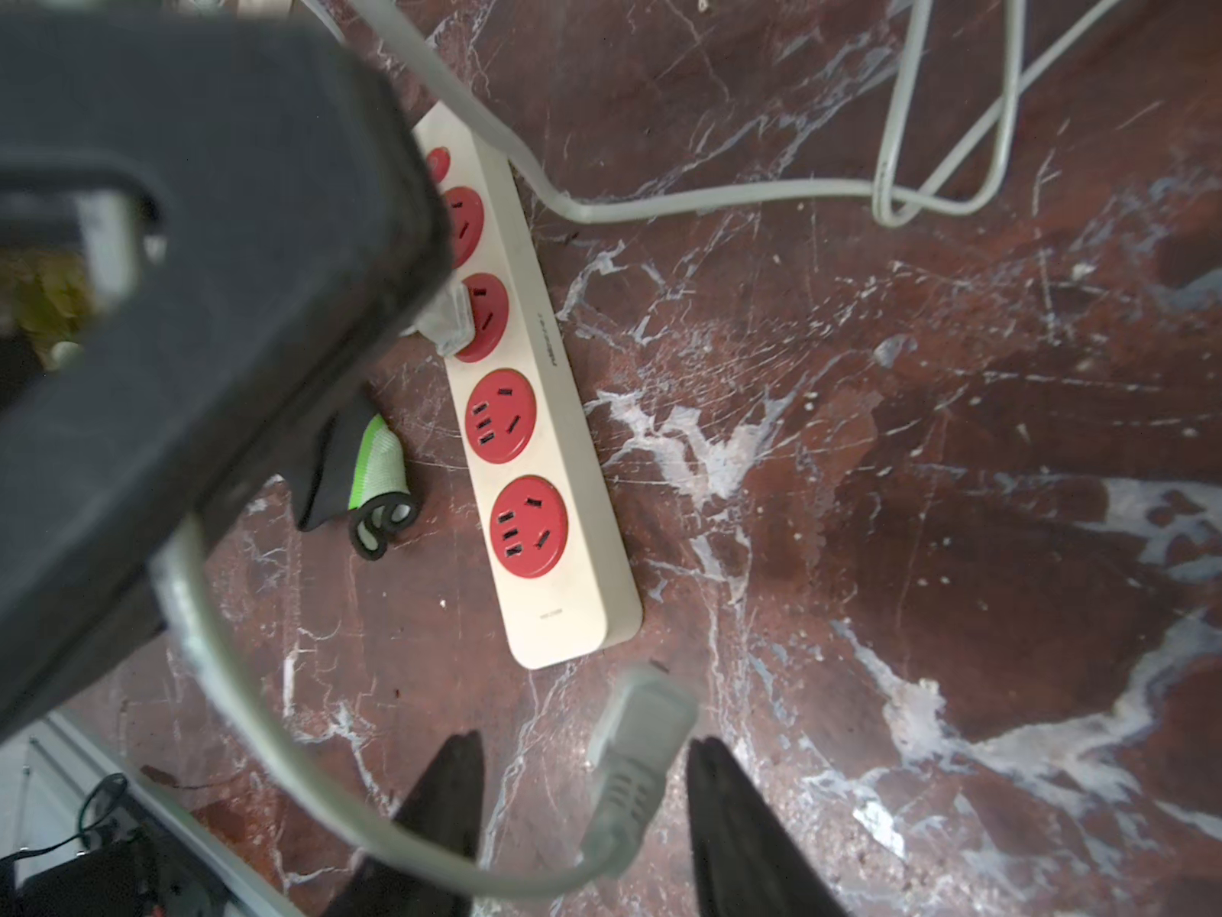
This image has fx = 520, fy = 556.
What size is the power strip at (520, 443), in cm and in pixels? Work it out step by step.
Actual span ≈ 24.6 cm
Edge pixels: (423, 118), (584, 654)
Apparent span = sqrt((584 - 423)^2 + (654 - 118)^2) = 560 px
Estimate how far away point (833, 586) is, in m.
0.170
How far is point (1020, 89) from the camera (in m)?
0.156
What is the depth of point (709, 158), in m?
0.207
